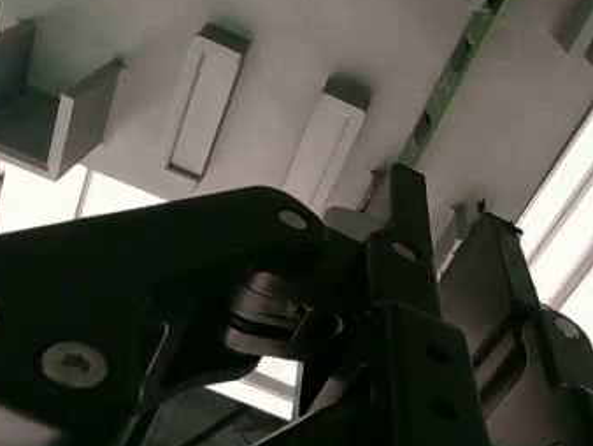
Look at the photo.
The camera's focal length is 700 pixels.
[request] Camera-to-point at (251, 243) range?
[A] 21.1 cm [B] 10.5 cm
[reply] B
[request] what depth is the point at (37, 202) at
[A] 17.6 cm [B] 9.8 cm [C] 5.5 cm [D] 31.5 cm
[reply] D
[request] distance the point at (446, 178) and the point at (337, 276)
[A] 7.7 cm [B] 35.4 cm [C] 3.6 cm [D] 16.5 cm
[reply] D
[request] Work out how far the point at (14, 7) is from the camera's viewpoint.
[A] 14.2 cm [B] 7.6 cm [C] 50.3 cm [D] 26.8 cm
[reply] D
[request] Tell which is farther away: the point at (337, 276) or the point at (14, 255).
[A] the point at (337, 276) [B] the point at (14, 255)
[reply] A
